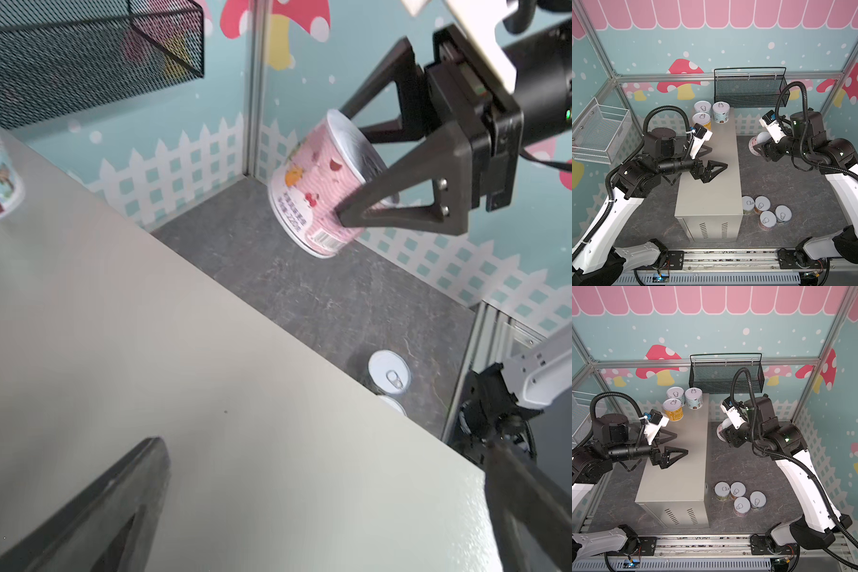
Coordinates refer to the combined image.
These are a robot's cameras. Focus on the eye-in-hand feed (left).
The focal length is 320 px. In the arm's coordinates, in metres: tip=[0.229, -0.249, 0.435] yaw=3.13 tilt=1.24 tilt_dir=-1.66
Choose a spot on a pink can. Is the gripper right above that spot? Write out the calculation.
Pink can: at (306, 199)
Where the gripper would land: (287, 514)
Offset right in the picture ≈ -0.005 m, after correcting for the viewing angle (in raw pixels, the point is right of the landing spot)
Offset up in the picture ≈ 0.150 m
Picture right, in the arm's axes = (cos(yaw), sin(yaw)) = (cos(3.13), sin(3.13)) = (-1.000, 0.012)
Picture up, in the arm's axes = (-sin(yaw), cos(yaw)) = (-0.012, -1.000)
Move = offset right * picture right + offset up * picture up = -0.005 * (-1.000, 0.012) + 0.150 * (-0.012, -1.000) = (0.003, -0.150) m
Goal = tip + move = (0.229, -0.249) + (0.003, -0.150) = (0.232, -0.399) m
Length of the move = sqrt(0.003^2 + (-0.150)^2) = 0.150 m
Lined up (within 0.02 m)? 0.150 >= 0.02, so no
